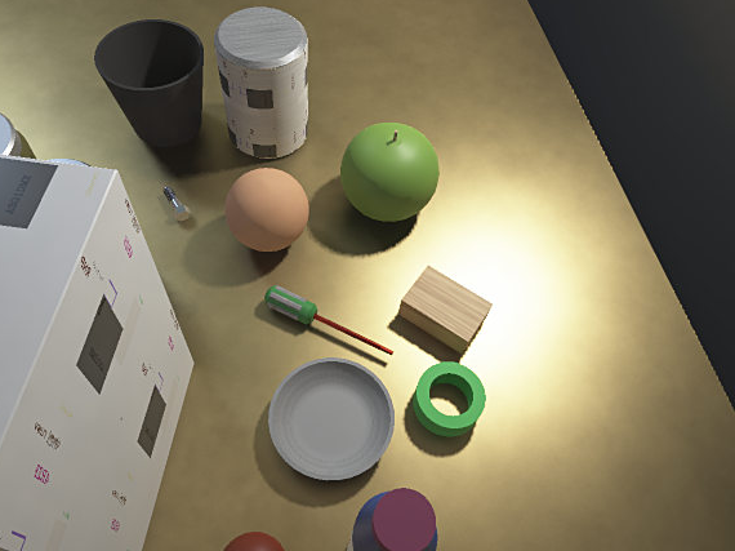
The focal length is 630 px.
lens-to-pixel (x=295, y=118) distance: 54.8 centimeters
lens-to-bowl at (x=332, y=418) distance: 45.2 centimeters
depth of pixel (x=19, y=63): 61.8 centimeters
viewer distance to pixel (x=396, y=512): 30.3 centimeters
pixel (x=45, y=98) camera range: 59.7 centimeters
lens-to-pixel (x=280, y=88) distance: 50.8 centimeters
